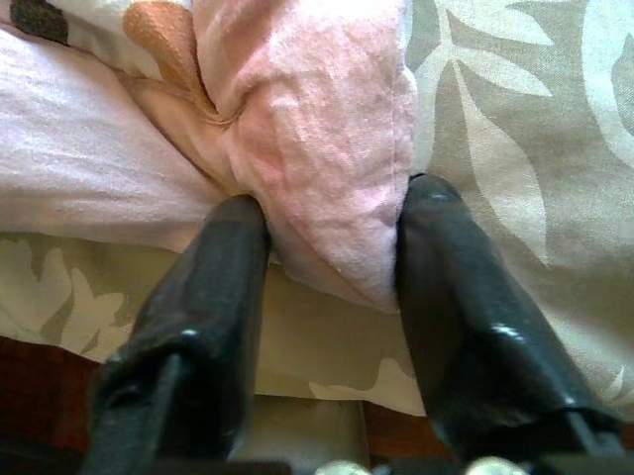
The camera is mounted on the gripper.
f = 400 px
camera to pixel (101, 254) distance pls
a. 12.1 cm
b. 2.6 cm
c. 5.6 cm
a. 12.1 cm
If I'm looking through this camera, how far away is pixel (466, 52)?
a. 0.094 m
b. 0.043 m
a. 0.094 m
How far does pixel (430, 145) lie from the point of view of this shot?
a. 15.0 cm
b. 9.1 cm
b. 9.1 cm
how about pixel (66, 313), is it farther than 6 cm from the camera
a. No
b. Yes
b. Yes
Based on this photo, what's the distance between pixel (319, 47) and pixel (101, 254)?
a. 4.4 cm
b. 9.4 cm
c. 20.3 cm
b. 9.4 cm
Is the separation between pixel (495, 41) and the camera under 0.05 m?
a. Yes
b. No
b. No
